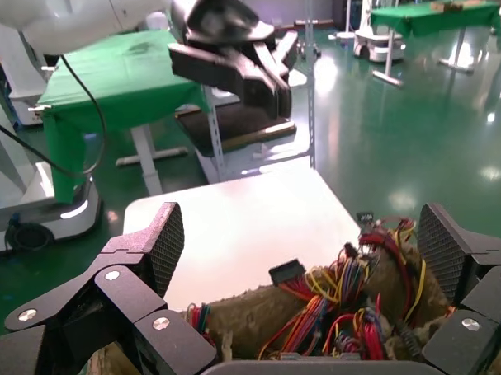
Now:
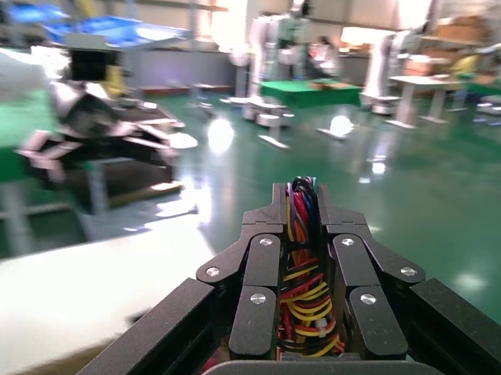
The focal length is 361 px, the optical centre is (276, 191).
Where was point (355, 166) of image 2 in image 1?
[482, 102]
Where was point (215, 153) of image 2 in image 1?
[322, 94]
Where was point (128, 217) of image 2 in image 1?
[243, 160]
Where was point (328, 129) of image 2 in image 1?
[452, 60]
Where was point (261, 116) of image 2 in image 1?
[371, 50]
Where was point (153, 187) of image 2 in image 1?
[265, 129]
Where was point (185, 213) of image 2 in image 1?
[298, 155]
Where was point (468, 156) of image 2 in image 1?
out of view
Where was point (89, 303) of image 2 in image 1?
[216, 243]
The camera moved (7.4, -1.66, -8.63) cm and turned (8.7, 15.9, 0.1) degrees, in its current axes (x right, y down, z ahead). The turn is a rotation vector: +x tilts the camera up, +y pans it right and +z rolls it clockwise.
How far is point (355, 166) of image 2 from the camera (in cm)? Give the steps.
In image 1: (482, 102)
Lens distortion: small
With the camera's turn undone = (482, 102) rotated by (-8.7, -15.9, -0.1) degrees = (361, 165)
Parallax in x = 361 - 355 = 6 px, too small to triangulate
Depth by eye ≈ 342.5 cm
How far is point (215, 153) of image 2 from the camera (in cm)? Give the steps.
In image 1: (322, 94)
Lens distortion: small
With the camera's turn undone = (322, 94) rotated by (-8.7, -15.9, -0.1) degrees = (221, 151)
Parallax in x = 221 - 215 = 6 px, too small to triangulate
Depth by eye ≈ 338.9 cm
